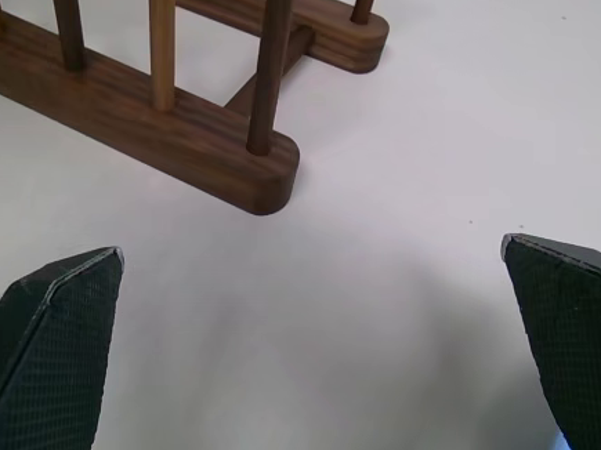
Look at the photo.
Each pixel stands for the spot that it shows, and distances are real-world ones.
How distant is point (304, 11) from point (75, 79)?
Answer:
10.7 cm
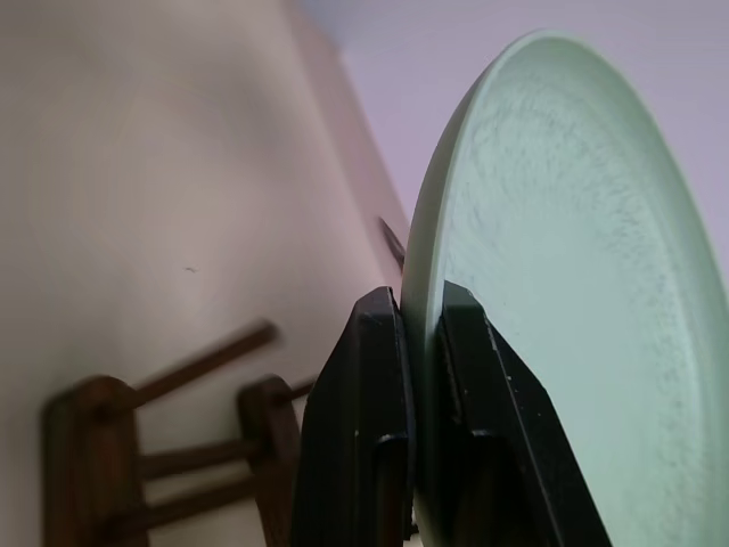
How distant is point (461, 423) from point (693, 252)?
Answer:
20.1 cm
